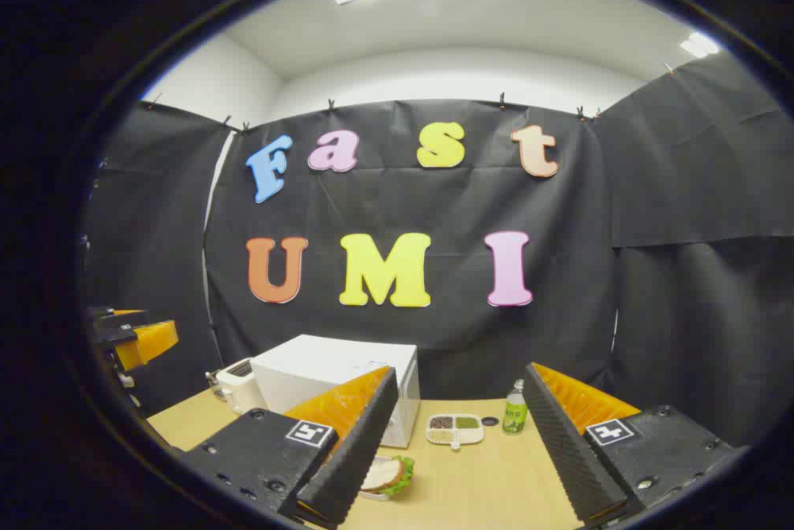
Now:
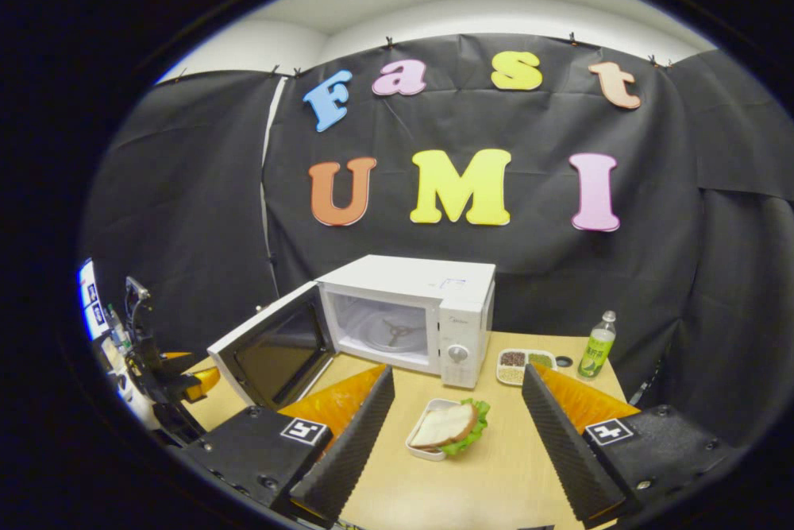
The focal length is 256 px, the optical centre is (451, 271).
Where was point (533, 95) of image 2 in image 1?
[455, 173]
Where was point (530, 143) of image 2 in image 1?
[449, 224]
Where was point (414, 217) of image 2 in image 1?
[342, 299]
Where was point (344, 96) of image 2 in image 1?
[282, 166]
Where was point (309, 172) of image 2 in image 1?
[246, 245]
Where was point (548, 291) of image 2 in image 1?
[471, 361]
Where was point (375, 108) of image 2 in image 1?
[309, 183]
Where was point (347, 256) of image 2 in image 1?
[284, 332]
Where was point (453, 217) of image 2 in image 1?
[379, 300]
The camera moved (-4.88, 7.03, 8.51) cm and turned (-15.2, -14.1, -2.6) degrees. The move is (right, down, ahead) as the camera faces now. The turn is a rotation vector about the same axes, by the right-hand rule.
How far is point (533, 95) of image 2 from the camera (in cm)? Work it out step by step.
Same point in image 1: (455, 173)
Lens distortion: too large to triangulate
Depth by eye ≈ 68.6 cm
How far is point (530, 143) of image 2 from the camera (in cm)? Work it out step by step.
Same point in image 1: (449, 224)
Lens distortion: too large to triangulate
Depth by eye ≈ 75.7 cm
